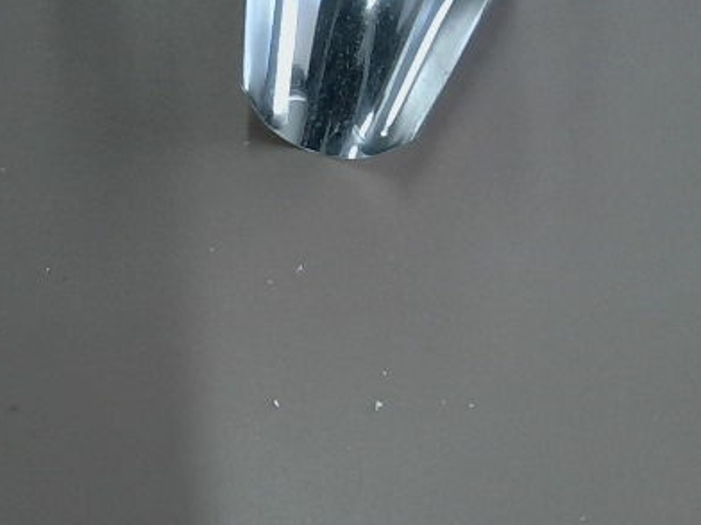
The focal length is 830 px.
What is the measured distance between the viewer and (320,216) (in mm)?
328

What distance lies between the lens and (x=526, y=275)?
1.098 feet

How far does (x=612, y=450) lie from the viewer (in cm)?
33.9

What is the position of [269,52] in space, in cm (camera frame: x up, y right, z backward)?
(7.7, -3.0, -30.2)

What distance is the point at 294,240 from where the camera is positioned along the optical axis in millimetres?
327

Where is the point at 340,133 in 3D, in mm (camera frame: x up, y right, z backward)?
(49, -4, -312)

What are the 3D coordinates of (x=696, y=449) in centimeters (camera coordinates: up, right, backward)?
(-7.4, 13.6, -34.2)

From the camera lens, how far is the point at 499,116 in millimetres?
332

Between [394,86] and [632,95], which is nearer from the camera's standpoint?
[394,86]

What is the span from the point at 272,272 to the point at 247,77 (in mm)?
76

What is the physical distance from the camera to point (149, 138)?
322 mm

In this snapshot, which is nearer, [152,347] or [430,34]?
[430,34]

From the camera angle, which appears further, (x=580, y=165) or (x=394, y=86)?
(x=580, y=165)

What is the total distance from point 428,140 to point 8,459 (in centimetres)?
21.2

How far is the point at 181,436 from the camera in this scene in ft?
1.072

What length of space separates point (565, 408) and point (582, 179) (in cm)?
9.1

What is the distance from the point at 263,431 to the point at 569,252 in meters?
0.140

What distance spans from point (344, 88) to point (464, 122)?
5.3 centimetres

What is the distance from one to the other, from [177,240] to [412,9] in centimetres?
12.4

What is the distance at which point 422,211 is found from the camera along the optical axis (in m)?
0.331

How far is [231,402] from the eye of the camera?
0.328 meters
